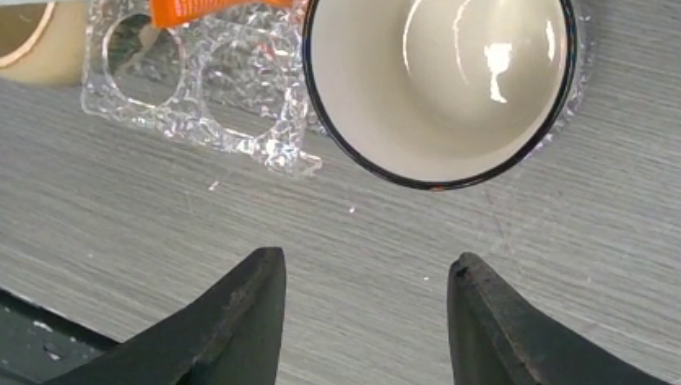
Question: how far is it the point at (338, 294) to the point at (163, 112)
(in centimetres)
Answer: ~13.9 centimeters.

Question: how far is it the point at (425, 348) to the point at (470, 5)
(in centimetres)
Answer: ~16.9 centimeters.

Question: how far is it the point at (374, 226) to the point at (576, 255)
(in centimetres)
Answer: ~9.7 centimeters.

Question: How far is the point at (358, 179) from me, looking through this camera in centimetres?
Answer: ~34.8 centimeters.

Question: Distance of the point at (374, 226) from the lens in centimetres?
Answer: ~35.1 centimeters.

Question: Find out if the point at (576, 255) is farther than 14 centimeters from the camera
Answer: Yes.

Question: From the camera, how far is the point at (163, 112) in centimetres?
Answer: ~28.1 centimeters.

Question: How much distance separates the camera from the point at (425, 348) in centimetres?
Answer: ~35.5 centimeters.

